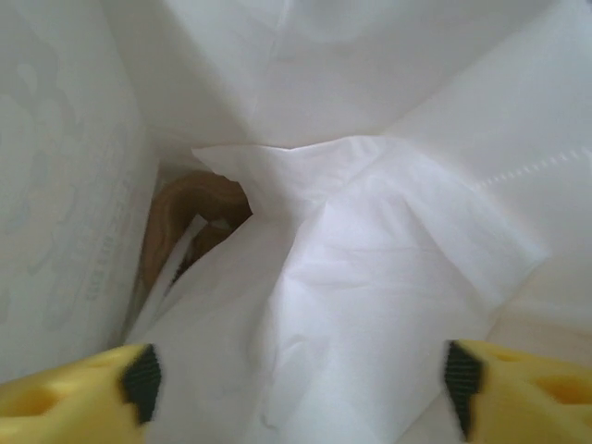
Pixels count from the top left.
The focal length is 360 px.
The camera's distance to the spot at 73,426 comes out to 6 cm.
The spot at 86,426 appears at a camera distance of 6 cm.
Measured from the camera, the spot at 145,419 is 9 cm away.
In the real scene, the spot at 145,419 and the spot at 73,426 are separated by 3 cm, point to point.
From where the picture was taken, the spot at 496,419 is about 7 cm away.
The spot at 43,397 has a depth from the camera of 7 cm.
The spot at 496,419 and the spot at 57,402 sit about 9 cm from each other.
